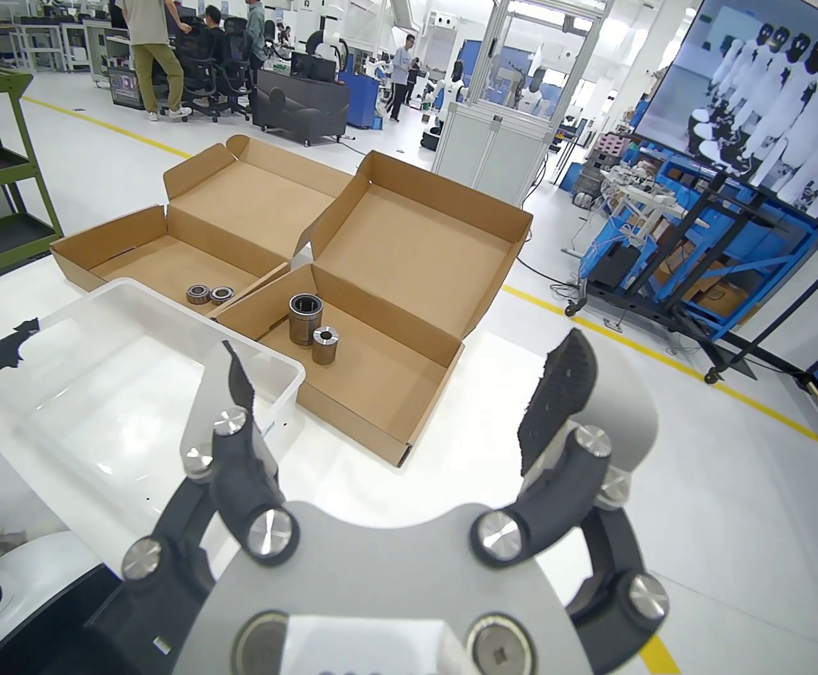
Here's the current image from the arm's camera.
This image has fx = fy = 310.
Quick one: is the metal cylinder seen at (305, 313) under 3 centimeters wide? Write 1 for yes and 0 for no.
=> 0
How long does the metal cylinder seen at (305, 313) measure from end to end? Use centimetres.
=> about 8.1 centimeters
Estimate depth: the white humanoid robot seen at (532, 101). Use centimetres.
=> about 242.8 centimeters
